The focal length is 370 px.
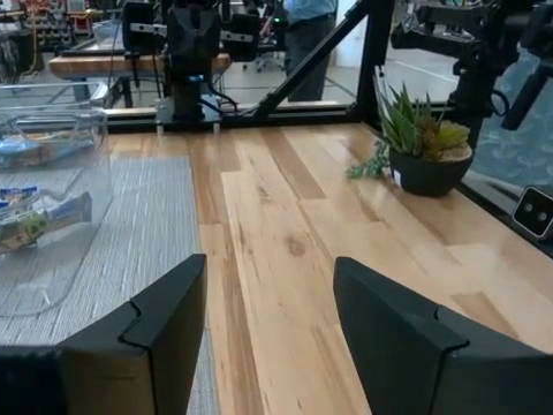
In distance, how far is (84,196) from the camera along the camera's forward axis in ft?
1.316

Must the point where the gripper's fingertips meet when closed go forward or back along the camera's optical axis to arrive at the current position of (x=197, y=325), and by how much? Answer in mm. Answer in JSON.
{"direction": "back", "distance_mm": 20}

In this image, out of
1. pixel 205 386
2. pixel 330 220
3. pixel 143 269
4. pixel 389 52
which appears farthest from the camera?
pixel 389 52

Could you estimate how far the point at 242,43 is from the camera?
0.552 m

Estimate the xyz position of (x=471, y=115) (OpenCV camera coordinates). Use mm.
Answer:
(438, -206, 880)

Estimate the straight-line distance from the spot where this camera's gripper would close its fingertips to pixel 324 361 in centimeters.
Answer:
19.7

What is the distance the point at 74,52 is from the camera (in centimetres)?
175.2

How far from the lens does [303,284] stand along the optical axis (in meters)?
0.352

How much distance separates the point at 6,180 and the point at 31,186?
0.173ft

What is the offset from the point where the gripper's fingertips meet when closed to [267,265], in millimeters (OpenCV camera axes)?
(-10, 38, 264)

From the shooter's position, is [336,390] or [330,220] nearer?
[336,390]

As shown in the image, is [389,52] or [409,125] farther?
[389,52]

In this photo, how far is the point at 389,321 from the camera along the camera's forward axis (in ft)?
0.255

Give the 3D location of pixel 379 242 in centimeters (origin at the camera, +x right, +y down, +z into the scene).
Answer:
(11.2, 3.9, 41.8)

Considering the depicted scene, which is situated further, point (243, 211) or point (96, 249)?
point (243, 211)

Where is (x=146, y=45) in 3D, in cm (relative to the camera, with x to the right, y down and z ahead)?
(-18.4, -23.0, 51.6)

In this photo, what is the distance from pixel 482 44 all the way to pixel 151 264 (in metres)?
0.774

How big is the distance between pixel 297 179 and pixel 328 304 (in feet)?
0.838

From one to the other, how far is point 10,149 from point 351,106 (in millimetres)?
633

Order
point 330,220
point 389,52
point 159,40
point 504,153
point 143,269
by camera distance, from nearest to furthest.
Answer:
point 143,269
point 330,220
point 159,40
point 389,52
point 504,153

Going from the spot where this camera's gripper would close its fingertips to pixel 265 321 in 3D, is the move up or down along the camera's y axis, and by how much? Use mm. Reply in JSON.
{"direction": "down", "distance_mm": 74}

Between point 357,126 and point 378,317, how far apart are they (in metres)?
0.749

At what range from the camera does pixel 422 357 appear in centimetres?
6.8

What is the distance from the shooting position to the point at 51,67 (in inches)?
62.24

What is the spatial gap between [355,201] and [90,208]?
12.94 inches

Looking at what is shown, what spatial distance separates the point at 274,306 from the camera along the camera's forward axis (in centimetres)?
32.6

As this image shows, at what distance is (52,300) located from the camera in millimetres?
314
